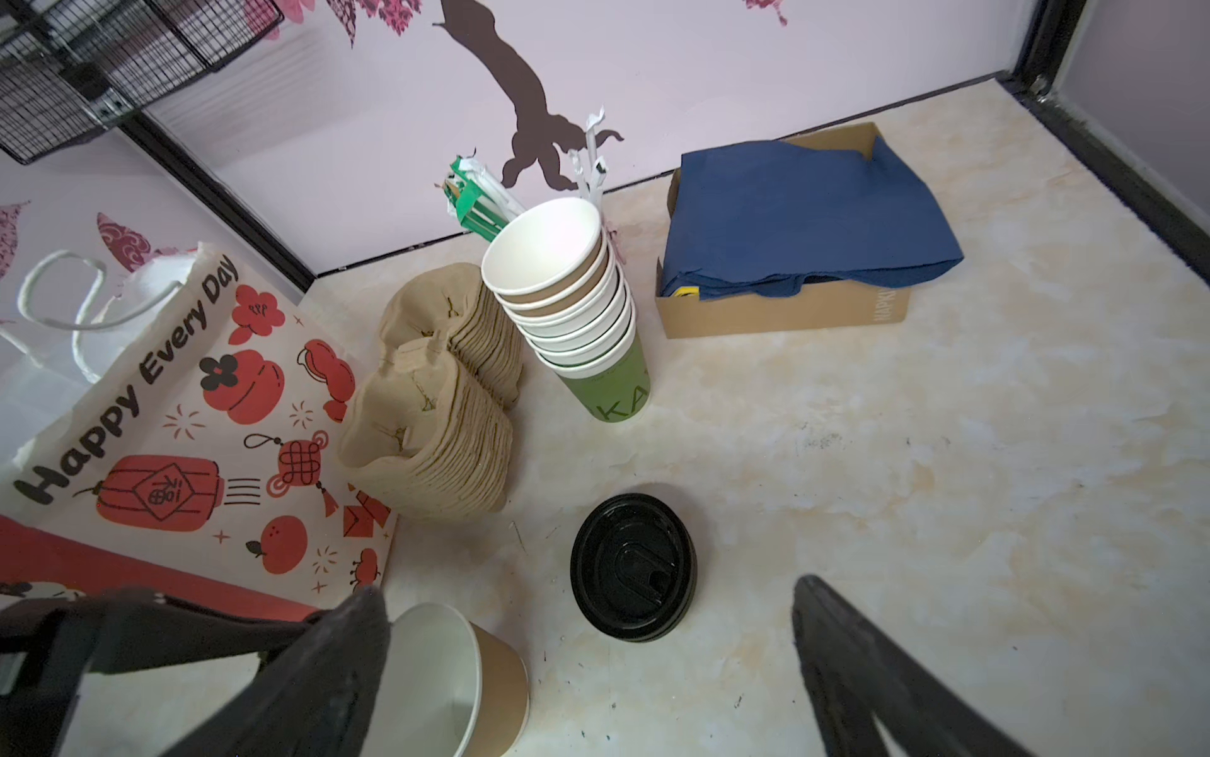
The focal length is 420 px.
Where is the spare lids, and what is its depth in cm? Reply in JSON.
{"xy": [632, 568], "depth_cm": 31.3}
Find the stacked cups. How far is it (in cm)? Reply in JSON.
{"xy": [562, 294], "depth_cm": 26.9}
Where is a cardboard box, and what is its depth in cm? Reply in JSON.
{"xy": [784, 313], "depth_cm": 37.8}
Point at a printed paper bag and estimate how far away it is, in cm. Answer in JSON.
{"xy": [197, 425], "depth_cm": 29.8}
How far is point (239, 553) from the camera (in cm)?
29.9
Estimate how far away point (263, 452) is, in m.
0.33
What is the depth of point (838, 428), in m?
0.33
